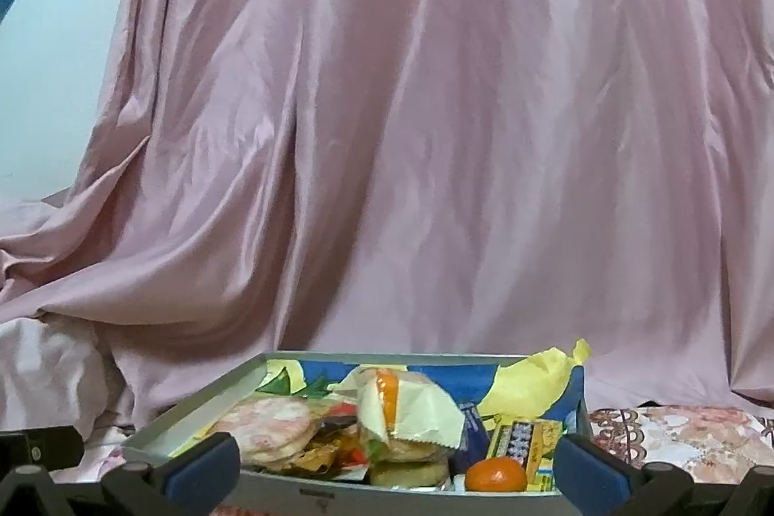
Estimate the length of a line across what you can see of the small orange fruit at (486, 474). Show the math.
Actual span ~ 3.5 cm
Edges: (465, 474), (526, 474)
Apparent span = 526 - 465 = 61 px
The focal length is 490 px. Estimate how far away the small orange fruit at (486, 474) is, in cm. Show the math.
Distance = focal length * actual span / apparent span = 490 * 3.5 / 61 = 28.1 cm
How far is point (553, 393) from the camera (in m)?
0.447
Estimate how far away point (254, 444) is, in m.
0.314
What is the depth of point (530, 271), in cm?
56.8
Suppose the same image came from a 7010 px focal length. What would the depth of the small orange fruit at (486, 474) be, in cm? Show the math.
Distance = focal length * actual span / apparent span = 7010 * 3.5 / 61 = 402.2 cm
